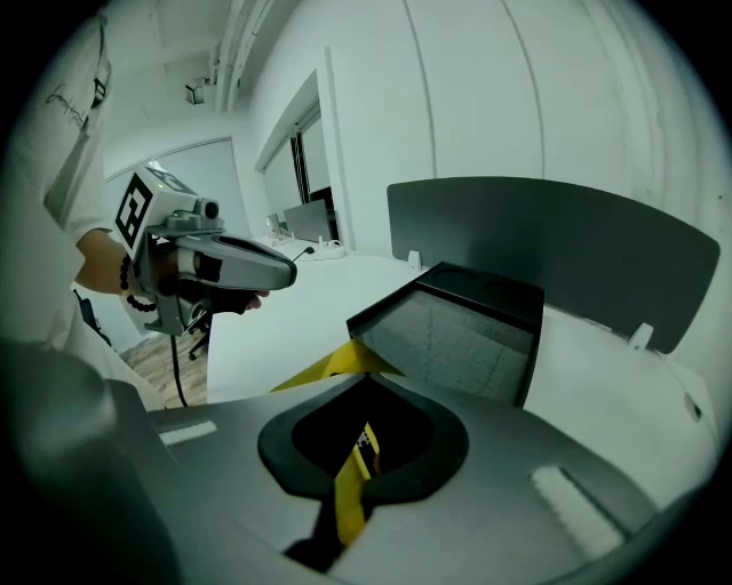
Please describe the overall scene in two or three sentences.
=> The photo is a wide, fisheye view of a white-walled room, with a grey gripper in the foreground and a white table beyond it. A black-framed container and something yellow are in front of the gripper, and a dark divider stands along the table. On the left, a person in light clothing holds another grey device bearing black-and-white square markers.
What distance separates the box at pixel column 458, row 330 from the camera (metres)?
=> 0.198 meters
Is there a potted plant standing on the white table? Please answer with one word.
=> No
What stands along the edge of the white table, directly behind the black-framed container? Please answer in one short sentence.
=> A dark grey divider panel stands behind the black-framed container.
